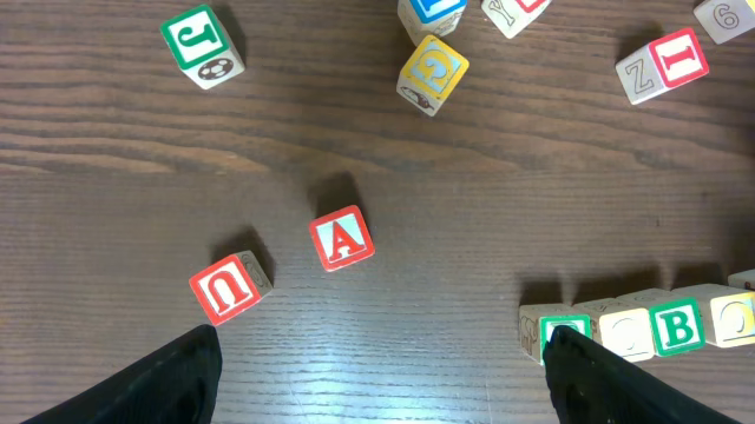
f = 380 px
To center on the cube at 667,64, the arm must translate right.
To aim the arm at the block at 195,34, jog it 10.4 cm left and 6.8 cm up.
The along-axis distance from the fingertips to the cube at 667,64 works out to 17.0 cm.
In the camera picture, the vertical way to aim at the cube at 667,64 is up.
Counting only the direction the gripper points, the block at 195,34 is ahead of the jaw tips by 16.6 cm.
